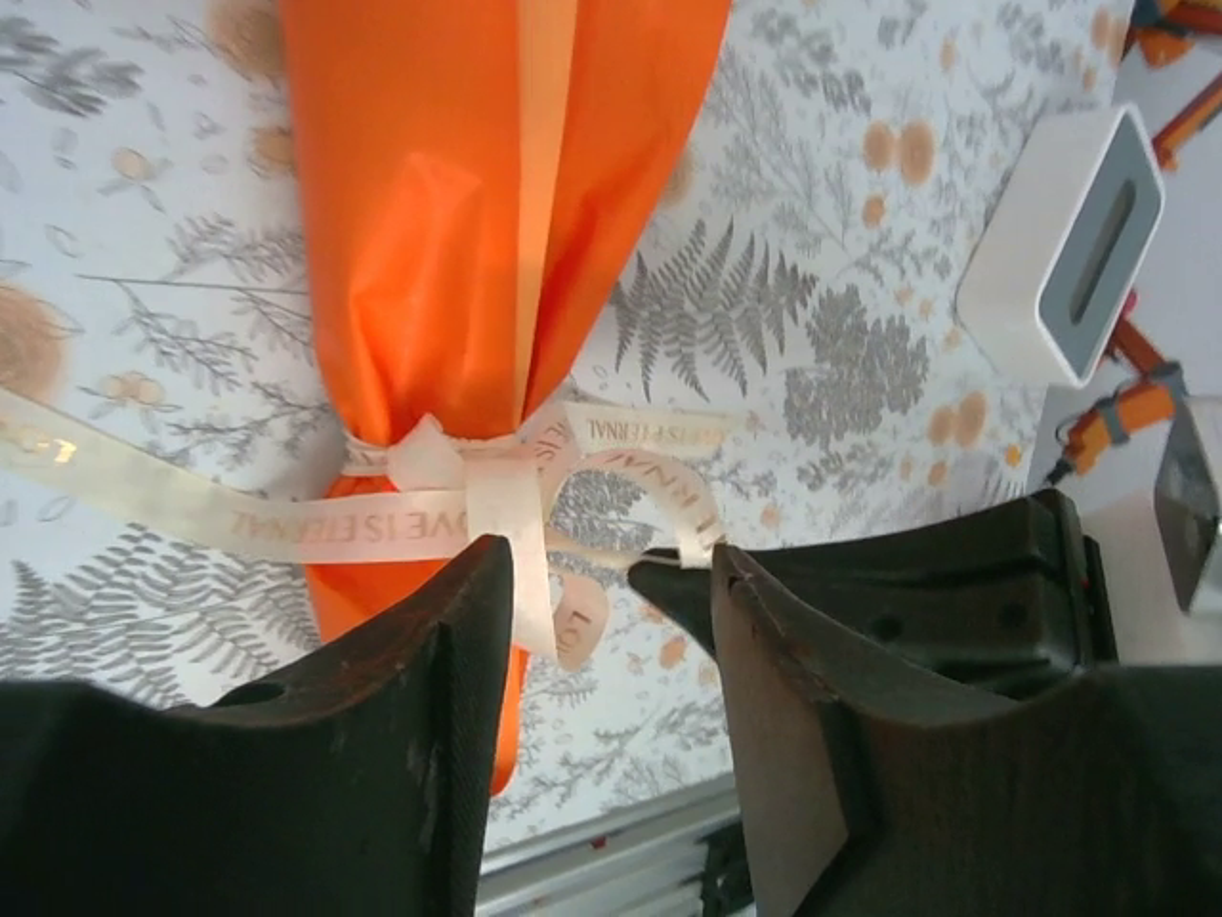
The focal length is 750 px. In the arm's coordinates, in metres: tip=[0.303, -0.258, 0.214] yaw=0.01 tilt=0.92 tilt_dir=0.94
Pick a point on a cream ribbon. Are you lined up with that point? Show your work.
Cream ribbon: pixel (464, 488)
Where the gripper would land, going straight down: (341, 447)
Error right in the image ≈ 0.024 m
Error up in the image ≈ -0.009 m
Image right, in the arm's axes = (cos(yaw), sin(yaw)) = (cos(0.01), sin(0.01)) = (1.000, 0.010)
Image up, in the arm's axes = (-sin(yaw), cos(yaw)) = (-0.010, 1.000)
Move = error right × image right + error up × image up = 0.024 × (1.000, 0.010) + (-0.009) × (-0.010, 1.000) = (0.024, -0.009) m
Goal = tip + move = (0.303, -0.258) + (0.024, -0.009) = (0.327, -0.267) m
Length of the move = √(0.024² + (-0.009)²) = 0.026 m
Lined up (within 0.02 m)? 0.026 ≥ 0.02, so no
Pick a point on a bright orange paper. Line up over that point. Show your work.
Bright orange paper: pixel (478, 218)
Where the gripper would land, going straight down: (341, 447)
Error right in the image ≈ 0.040 m
Error up in the image ≈ 0.082 m
Image right, in the arm's axes = (cos(yaw), sin(yaw)) = (cos(0.01), sin(0.01)) = (1.000, 0.010)
Image up, in the arm's axes = (-sin(yaw), cos(yaw)) = (-0.010, 1.000)
Move = error right × image right + error up × image up = 0.040 × (1.000, 0.010) + 0.082 × (-0.010, 1.000) = (0.039, 0.082) m
Goal = tip + move = (0.303, -0.258) + (0.039, 0.082) = (0.342, -0.176) m
Length of the move = √(0.039² + 0.082²) = 0.091 m
Lined up before moving (within 0.02 m)? 0.091 ≥ 0.02, so no
